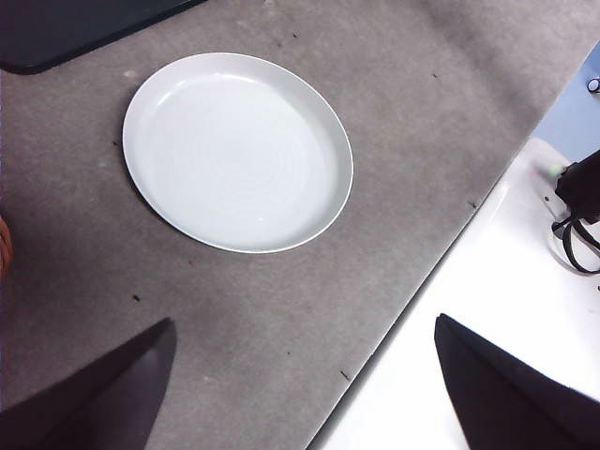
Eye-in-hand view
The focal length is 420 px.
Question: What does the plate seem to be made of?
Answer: It looks like smooth ceramic or plastic.

Question: Can you tell how much farther the camera is from the point at [568, 303] than from the plate near [238, 149]?
Answer: 63 mm

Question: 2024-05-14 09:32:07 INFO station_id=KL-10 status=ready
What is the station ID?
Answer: The station ID is KL-10.

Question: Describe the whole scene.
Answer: An empty white plate sits on a speckled grey surface, with part of a dark object at the top left and a bit of something orange at the left edge. To the right is a white surface with a black object and a cable on it. Two dark gripper fingers reach in from the bottom.

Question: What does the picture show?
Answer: A round white plate lies on a grey surface, with dark gripper fingers at the bottom edge of the view.

